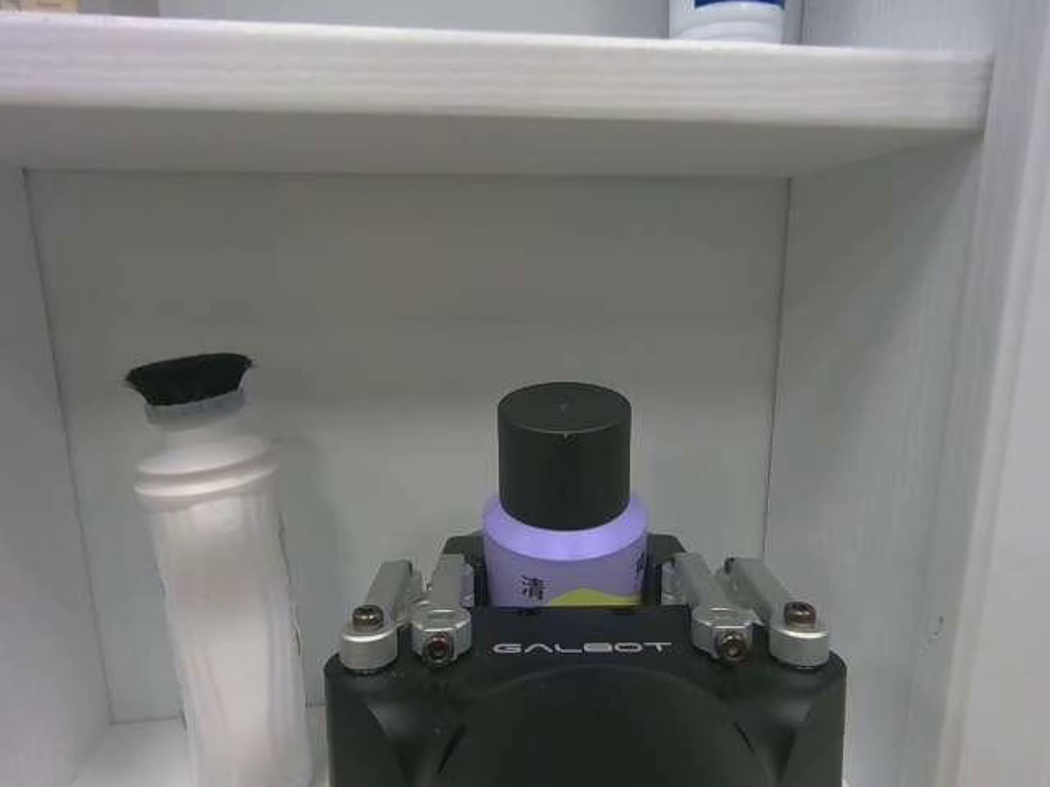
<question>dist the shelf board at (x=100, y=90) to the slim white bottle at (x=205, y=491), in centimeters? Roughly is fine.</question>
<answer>Roughly 10 cm.</answer>
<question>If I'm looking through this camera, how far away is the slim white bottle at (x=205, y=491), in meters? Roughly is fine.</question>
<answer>About 0.18 m from the camera.</answer>
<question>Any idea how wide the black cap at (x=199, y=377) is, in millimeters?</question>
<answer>I'd estimate 12 mm.</answer>
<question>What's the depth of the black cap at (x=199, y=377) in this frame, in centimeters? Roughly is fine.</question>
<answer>Its depth is about 18 cm.</answer>
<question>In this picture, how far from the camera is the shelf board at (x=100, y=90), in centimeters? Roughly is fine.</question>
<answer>Close to 13 cm.</answer>
